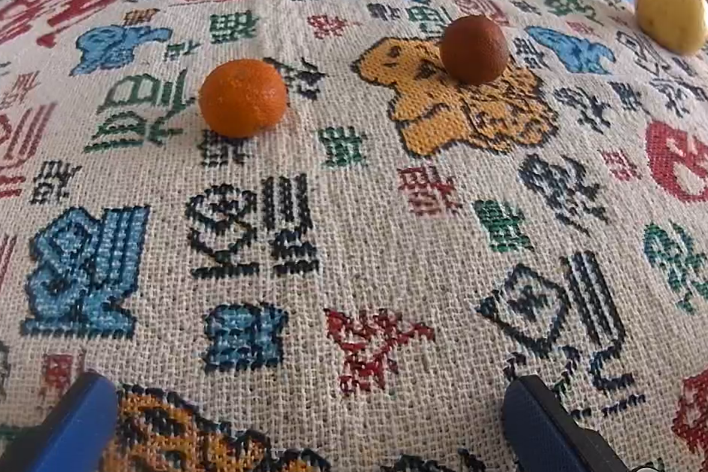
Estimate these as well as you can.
[request] If an object sitting exactly at the photo's centre swapped places with the yellow pear, which way would the yellow pear move, right or left?
[reply] left
[request] If detections are sorted by top-left-origin y in descending order, which comes first, the yellow pear or the orange mandarin at (242, 98)?
[reply] the orange mandarin
[request] Which is nearer the left edge of the frame, the orange mandarin at (242, 98) or the yellow pear?
[reply] the orange mandarin
[request] Passing an item from the spot of the orange mandarin at (242, 98) to the spot of the darker brown-orange fruit at (473, 50), which image direction does it move: right or left?
[reply] right
[request] If the darker brown-orange fruit at (473, 50) gets towed away from the middle of the image, which side goes last, left or right?
[reply] left
[request] A curtain is raised over the photo from its bottom edge. Which of the orange mandarin at (242, 98) or the yellow pear gets covered first?
[reply] the orange mandarin
